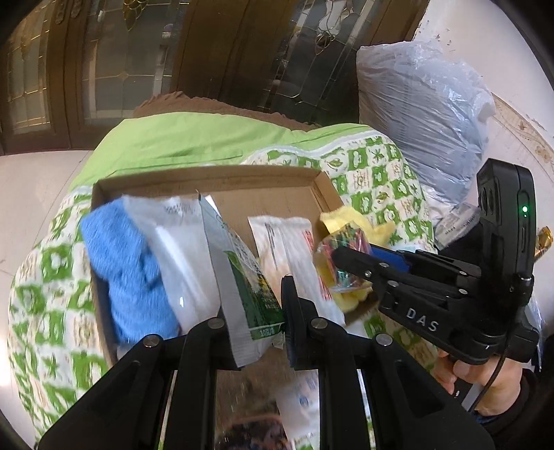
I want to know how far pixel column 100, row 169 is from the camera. ~236 mm
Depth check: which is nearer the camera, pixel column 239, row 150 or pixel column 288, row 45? Pixel column 239, row 150
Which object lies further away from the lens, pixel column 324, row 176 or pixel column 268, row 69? Pixel column 268, row 69
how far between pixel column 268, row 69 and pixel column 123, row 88 ~698 mm
